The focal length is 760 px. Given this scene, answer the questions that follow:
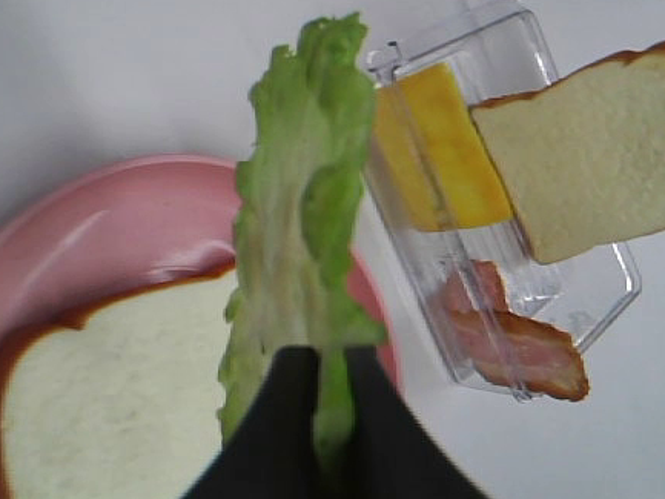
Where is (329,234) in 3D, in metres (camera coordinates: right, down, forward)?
(0.000, -0.002, 0.111)

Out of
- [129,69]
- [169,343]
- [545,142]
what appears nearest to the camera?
[169,343]

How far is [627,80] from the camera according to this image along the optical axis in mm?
405

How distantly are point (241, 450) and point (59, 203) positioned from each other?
218 mm

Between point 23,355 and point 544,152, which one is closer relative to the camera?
point 23,355

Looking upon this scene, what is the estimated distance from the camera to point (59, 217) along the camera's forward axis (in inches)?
11.33

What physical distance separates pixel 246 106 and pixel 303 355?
272 millimetres

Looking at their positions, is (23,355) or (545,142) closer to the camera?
(23,355)

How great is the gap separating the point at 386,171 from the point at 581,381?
0.461ft

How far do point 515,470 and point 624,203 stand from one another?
0.167 metres

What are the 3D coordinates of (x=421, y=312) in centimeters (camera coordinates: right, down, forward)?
(4.9, 3.5, 42.5)

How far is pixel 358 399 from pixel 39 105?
0.830 ft

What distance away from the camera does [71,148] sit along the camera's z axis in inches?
12.28

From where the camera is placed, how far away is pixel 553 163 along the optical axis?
0.442m

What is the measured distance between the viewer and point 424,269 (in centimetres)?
41.1

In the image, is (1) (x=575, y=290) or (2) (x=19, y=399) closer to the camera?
(2) (x=19, y=399)

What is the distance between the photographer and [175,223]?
32.7cm

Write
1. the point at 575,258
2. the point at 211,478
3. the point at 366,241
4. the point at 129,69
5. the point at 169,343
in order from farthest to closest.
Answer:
the point at 575,258
the point at 366,241
the point at 129,69
the point at 169,343
the point at 211,478

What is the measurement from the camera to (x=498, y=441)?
44.9cm

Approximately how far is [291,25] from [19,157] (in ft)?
0.531

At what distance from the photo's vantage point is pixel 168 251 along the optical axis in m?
0.326

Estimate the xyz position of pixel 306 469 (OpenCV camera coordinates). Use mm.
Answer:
(-3, 24, 86)

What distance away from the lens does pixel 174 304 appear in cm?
30.1
